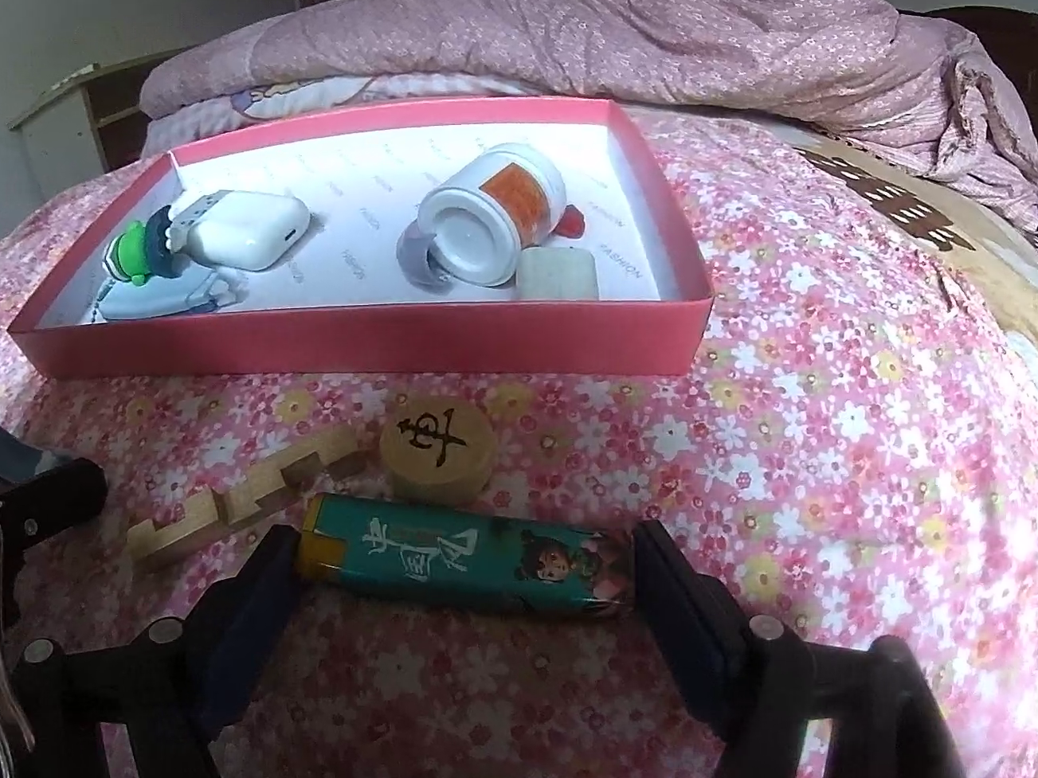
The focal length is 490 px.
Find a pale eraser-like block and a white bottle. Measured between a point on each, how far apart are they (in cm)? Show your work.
Pale eraser-like block: at (560, 274), depth: about 14.2 cm
White bottle: at (491, 222), depth: about 15.1 cm
Difference across the image: about 2.8 cm
Depth difference = 15.1 - 14.2 = 0.9 cm
Total distance = sqrt(difference across the image^2 + depth difference^2) = sqrt(2.8^2 + 0.9^2) = 2.9 cm
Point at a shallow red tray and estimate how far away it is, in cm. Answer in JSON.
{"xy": [355, 349], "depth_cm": 14.6}
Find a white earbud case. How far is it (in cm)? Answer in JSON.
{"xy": [249, 231], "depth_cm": 18.6}
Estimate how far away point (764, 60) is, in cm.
41.7
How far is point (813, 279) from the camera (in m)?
0.15
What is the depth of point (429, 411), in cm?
13.4
